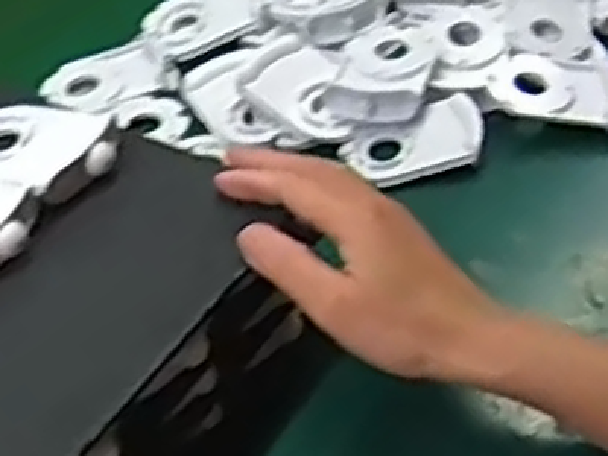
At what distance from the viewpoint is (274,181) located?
0.509 m

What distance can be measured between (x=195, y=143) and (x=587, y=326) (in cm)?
27.6

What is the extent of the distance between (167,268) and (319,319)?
82 millimetres

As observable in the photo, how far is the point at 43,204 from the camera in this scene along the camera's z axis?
0.532 m

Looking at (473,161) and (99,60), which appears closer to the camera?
(473,161)

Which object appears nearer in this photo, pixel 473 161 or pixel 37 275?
pixel 37 275

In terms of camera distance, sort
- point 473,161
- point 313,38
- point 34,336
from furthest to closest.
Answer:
point 313,38, point 473,161, point 34,336

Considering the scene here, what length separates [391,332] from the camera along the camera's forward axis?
45.9cm

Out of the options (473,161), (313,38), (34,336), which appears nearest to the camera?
(34,336)

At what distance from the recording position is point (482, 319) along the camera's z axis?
459mm

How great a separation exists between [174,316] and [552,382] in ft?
0.553

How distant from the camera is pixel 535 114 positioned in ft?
2.095

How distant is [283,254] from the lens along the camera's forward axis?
482 mm

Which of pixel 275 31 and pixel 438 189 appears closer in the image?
pixel 438 189

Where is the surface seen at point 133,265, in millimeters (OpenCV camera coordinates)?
(-76, 17, 514)

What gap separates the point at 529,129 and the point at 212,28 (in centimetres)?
24.0

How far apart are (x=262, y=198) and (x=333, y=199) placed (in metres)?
0.041

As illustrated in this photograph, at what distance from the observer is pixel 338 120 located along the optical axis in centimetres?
67.0

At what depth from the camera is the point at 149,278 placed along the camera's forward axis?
0.508 meters

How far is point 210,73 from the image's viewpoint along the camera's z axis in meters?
0.712

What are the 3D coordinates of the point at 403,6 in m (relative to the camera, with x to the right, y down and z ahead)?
(0.069, -0.154, 0.754)

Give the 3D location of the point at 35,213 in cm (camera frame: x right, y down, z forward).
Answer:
(-12.2, -0.7, 52.7)

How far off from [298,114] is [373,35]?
3.31 inches
